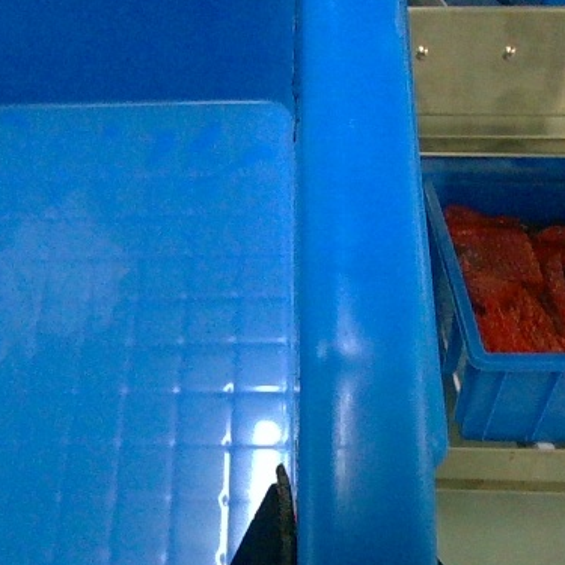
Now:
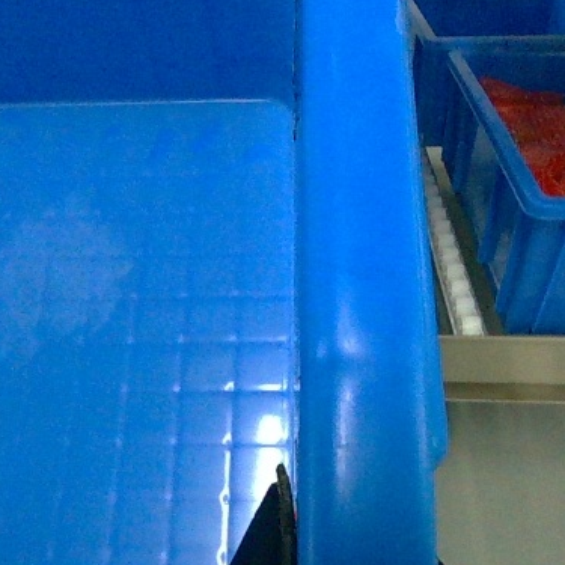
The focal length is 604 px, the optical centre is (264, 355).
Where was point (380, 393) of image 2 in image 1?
moved
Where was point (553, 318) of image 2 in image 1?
[498, 433]
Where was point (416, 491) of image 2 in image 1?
on the gripper
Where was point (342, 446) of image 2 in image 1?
moved
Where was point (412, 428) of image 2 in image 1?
on the gripper
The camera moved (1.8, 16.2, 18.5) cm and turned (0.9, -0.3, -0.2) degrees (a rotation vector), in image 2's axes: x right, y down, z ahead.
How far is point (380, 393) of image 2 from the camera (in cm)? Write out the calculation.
In image 1: it moved, so can't triangulate
Depth: about 7.3 cm
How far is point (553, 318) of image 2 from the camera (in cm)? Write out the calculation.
In image 1: (498, 433)
Lens distortion: small
Without the rotation = (498, 433) rotated by (-0.9, 0.3, 0.2) degrees = (502, 444)
Parallax in y = 444 - 318 = 126 px
Pixels from centre = 444 - 355 = 89 px
Depth = (focal length * move down - pixels from centre * move ahead) / parallax = (604 * 16.2 - 89 * 18.5) / 126 = (9784.8 - 1646.5) / 126 = 8138.3 / 126 = 64.6 cm
